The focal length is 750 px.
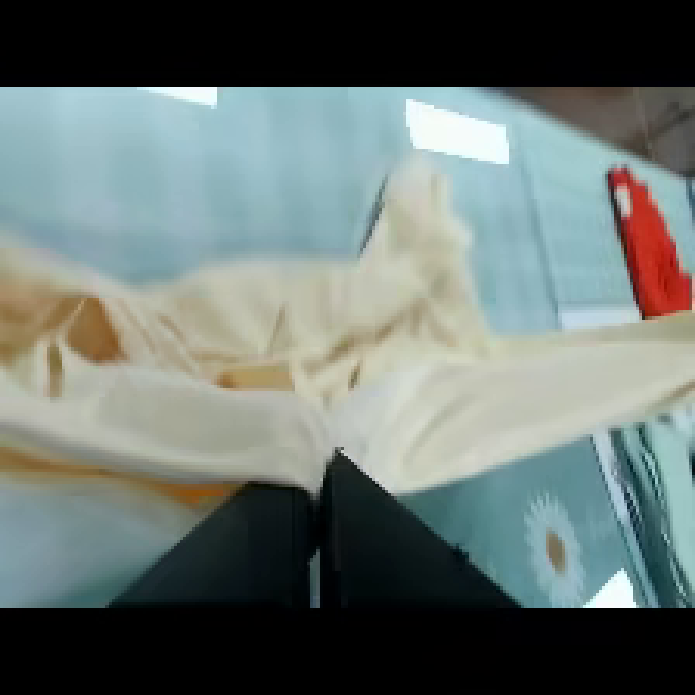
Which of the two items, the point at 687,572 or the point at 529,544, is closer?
the point at 529,544

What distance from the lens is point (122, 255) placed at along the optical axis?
43.3 centimetres

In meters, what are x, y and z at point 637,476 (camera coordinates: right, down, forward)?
(0.380, 0.142, 0.904)

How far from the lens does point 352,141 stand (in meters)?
0.637

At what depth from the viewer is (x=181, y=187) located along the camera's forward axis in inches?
18.97

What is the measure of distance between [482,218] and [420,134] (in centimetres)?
11.1

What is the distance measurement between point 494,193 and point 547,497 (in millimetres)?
326

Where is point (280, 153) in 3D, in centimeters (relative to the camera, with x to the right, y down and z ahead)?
(-3.3, -15.6, 56.4)

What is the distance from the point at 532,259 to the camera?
2.730 feet

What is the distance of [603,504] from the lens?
85.2 centimetres

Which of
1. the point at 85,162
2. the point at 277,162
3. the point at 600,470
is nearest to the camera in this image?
the point at 85,162

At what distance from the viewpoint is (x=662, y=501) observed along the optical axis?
3.030ft

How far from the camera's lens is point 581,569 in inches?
30.69

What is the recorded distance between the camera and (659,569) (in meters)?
0.913

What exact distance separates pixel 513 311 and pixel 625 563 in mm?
335

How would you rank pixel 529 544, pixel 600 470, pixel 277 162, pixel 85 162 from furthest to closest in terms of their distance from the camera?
pixel 600 470
pixel 529 544
pixel 277 162
pixel 85 162

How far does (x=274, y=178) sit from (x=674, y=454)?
70.5 cm

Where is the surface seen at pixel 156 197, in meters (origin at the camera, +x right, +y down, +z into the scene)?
(-0.104, -0.101, 0.465)

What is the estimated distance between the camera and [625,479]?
894 millimetres

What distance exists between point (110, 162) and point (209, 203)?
0.075 metres

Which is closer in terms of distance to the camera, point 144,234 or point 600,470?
point 144,234

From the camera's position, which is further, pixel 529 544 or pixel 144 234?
pixel 529 544

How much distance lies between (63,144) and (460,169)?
0.450 meters
